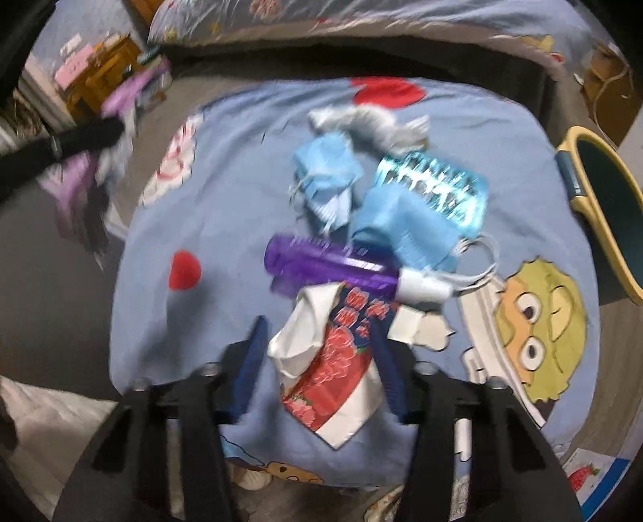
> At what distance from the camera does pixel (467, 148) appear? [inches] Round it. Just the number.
8
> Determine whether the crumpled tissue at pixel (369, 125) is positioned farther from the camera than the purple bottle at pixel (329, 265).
yes
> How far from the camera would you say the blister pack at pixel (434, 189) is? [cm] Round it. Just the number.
18
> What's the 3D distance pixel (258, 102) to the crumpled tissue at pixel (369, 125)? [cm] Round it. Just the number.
16
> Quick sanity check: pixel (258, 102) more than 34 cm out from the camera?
no
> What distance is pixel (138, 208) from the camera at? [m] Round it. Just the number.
0.24
